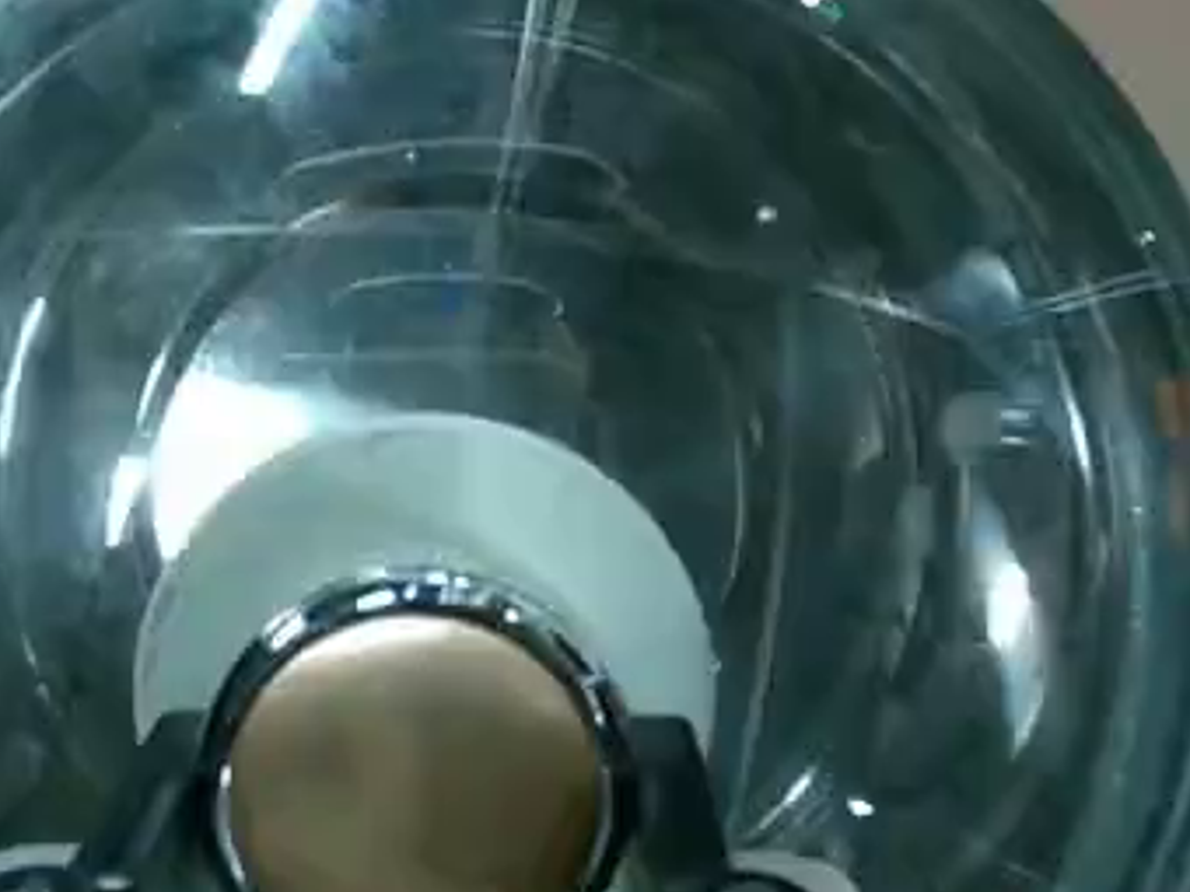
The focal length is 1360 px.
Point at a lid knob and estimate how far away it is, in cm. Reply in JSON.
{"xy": [418, 753], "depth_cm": 13.1}
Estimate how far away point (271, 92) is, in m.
0.189
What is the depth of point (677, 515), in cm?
20.0
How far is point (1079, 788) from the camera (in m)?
0.188
